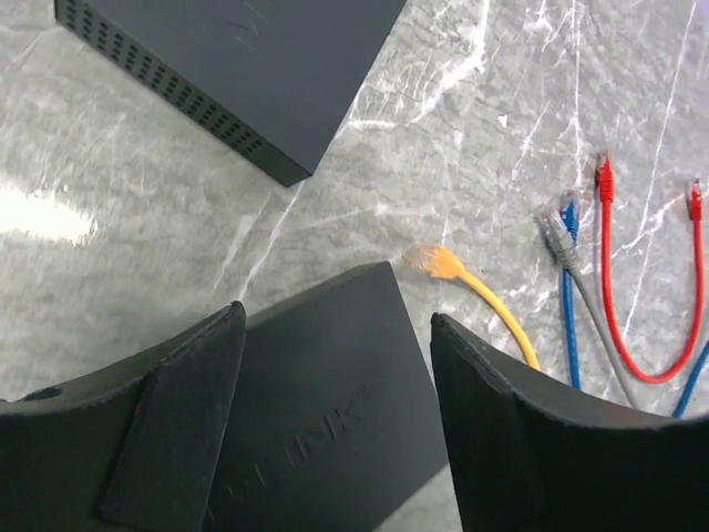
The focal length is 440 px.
Tell me how far into the scene the point at <102, 432> sits, measured from the camera.
=> 6.8 centimetres
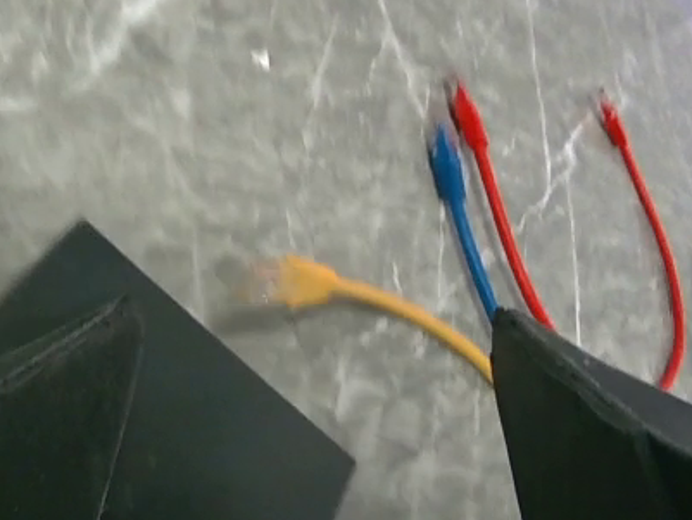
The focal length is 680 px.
Tell me how far into the scene the point at <308, 311> sits, measured from the camera.
=> 22.9 centimetres
